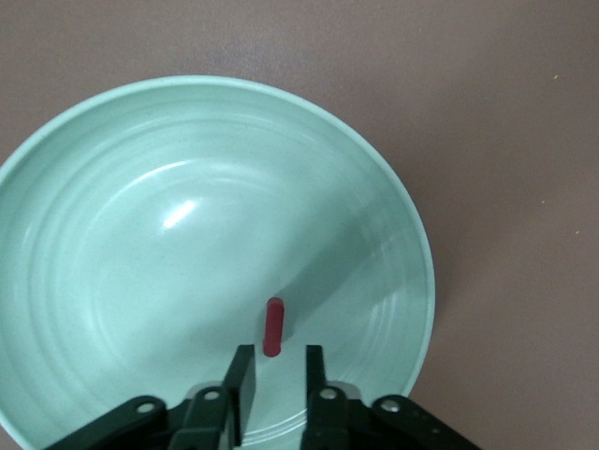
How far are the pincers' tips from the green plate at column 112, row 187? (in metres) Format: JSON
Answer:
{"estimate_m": 0.109}
